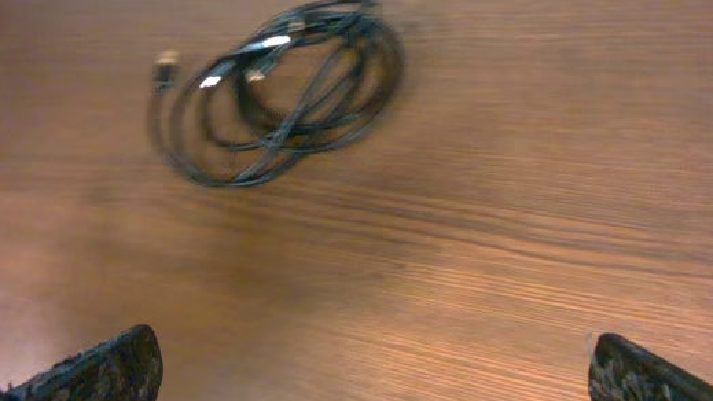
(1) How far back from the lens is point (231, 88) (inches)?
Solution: 16.4 inches
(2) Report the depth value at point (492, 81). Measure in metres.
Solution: 0.335 metres
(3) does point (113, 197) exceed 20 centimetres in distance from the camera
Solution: Yes
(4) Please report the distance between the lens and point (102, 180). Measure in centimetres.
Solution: 42.3 centimetres
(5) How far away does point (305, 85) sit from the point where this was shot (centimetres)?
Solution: 39.4 centimetres
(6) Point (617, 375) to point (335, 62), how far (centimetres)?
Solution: 35.5 centimetres
